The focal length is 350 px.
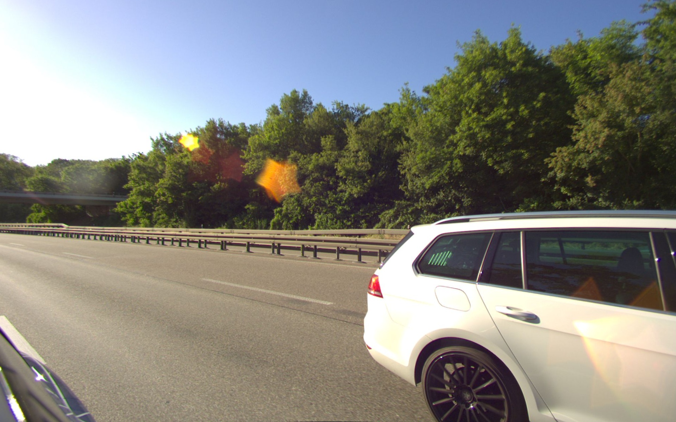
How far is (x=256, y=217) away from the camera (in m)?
41.8

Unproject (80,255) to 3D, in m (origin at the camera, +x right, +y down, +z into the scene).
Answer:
(-10.60, 1.88, 14.76)

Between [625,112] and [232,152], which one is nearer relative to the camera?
[625,112]

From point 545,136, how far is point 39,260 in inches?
1046

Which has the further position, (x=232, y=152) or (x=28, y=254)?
(x=232, y=152)

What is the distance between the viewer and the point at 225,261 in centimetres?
1175

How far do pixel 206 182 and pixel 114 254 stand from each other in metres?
32.9

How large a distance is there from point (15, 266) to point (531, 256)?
49.3 feet

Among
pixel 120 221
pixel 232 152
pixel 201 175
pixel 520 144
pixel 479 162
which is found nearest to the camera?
pixel 520 144

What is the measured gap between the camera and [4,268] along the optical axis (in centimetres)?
1120

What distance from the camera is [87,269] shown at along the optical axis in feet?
34.8

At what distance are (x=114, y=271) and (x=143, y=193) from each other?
51.7 metres

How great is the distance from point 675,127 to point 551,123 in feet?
20.6

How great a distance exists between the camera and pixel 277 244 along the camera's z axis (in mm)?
13926

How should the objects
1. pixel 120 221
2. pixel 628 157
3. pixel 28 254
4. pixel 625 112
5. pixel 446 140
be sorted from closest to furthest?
pixel 28 254, pixel 625 112, pixel 628 157, pixel 446 140, pixel 120 221

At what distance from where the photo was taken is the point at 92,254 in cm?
1534

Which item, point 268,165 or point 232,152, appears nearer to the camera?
point 268,165

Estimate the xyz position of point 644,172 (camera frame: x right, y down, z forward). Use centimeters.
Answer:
(1668, -195, 1877)

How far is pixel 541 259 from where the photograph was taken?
2.07 metres

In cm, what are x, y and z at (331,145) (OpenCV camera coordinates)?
(-19, -654, 3668)

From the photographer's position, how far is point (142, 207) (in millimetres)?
61188

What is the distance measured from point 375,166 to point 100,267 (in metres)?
25.8

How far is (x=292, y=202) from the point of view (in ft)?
122
